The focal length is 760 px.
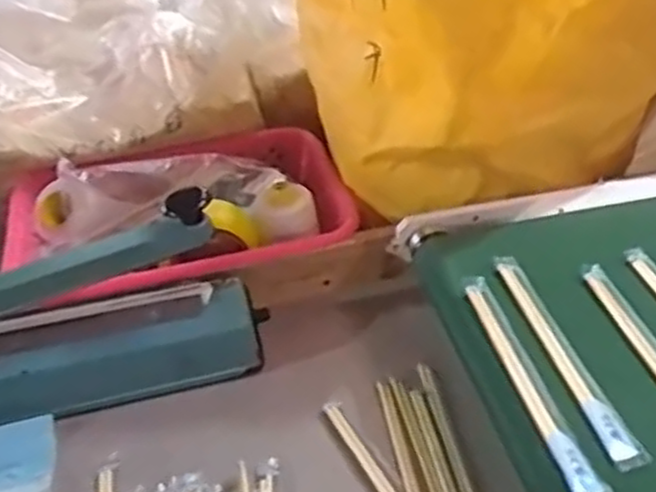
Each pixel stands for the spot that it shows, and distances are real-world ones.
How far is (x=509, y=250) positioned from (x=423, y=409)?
0.164m

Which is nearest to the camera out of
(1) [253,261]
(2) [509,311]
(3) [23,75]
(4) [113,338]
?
(2) [509,311]

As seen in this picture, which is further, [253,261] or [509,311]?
[253,261]

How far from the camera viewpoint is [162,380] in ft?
2.331

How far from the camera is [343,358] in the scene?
28.54 inches

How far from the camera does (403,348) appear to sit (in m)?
0.735

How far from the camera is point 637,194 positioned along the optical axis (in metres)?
0.740

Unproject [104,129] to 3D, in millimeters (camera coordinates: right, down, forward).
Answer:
(-248, -130, 870)

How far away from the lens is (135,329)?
0.688m

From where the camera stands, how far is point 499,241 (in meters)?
0.687

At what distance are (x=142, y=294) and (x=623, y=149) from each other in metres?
0.503

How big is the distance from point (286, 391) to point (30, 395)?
8.73 inches

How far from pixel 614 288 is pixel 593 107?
0.193 metres

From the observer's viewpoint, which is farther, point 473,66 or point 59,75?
point 59,75

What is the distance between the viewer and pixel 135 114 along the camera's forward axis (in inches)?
34.81

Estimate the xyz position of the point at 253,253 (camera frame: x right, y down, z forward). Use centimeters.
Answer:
(-7.3, 0.7, 76.4)

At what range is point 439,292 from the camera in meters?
0.666

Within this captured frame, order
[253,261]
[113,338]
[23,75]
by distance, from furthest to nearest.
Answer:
[23,75] > [253,261] > [113,338]

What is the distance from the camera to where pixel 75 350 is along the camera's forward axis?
2.232 feet

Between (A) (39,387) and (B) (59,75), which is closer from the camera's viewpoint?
(A) (39,387)

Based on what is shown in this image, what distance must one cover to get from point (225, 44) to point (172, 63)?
0.101 meters

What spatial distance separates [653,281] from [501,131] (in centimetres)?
19.7

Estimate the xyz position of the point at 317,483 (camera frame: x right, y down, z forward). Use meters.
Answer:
(-0.008, 0.198, 0.634)
